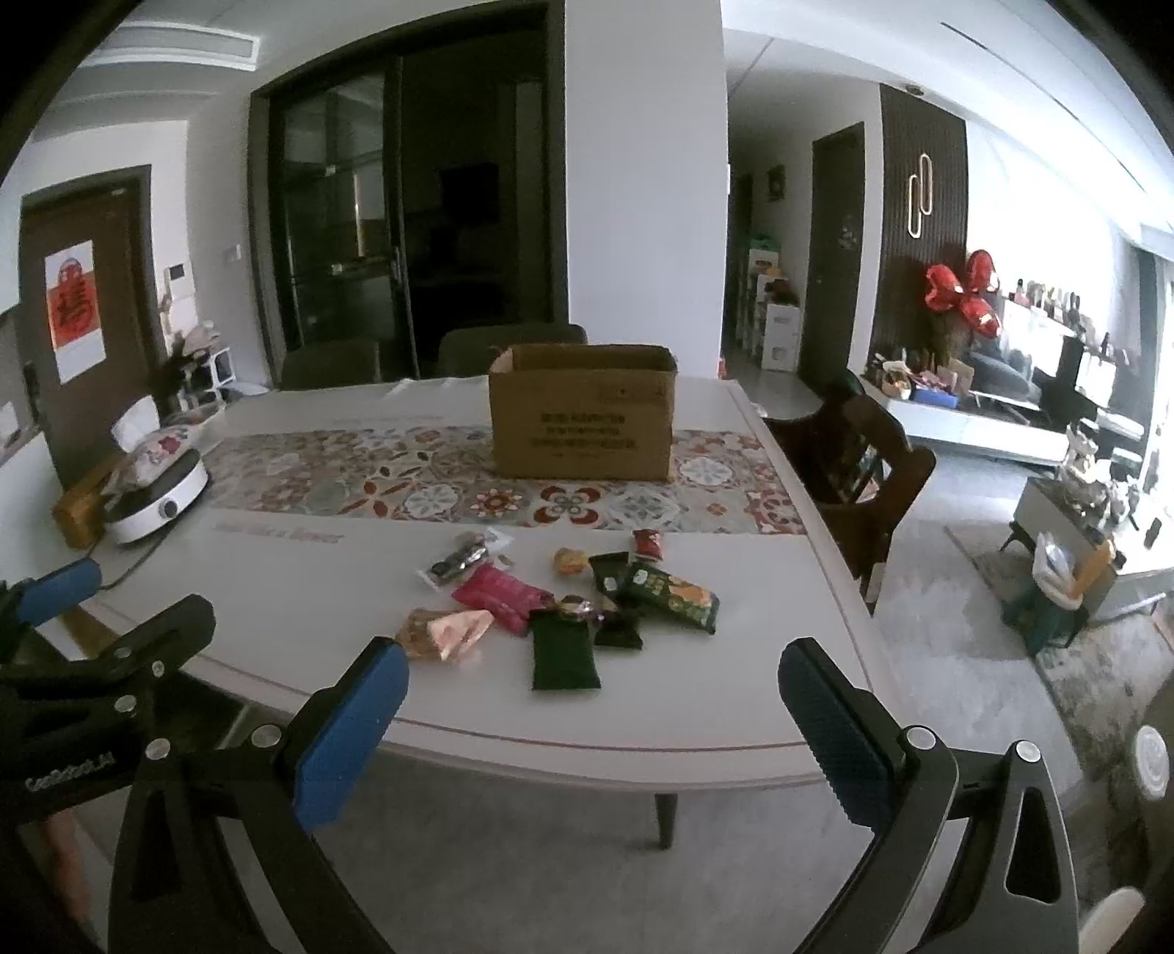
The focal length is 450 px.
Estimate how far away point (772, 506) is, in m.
0.550
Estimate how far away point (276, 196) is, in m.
1.396
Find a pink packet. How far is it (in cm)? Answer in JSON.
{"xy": [495, 591], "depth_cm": 40.1}
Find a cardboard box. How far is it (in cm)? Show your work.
Location: (577, 412)
Edges: (491, 410), (673, 413)
Span in pixels = √((673 - 491)² + (413 - 410)²) = 182 px
True span ≈ 22.8 cm
Depth = focal length × true span / span in pixels = 450 × 22.8 / 182 = 56.4 cm
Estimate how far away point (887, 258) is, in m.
1.937
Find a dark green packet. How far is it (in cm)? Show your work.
Location: (646, 584)
Edges: (625, 577), (717, 614)
Span in pixels = √((717 - 625)² + (614 - 577)²) = 99 px
True span ≈ 9.0 cm
Depth = focal length × true span / span in pixels = 450 × 9.0 / 99 = 40.9 cm
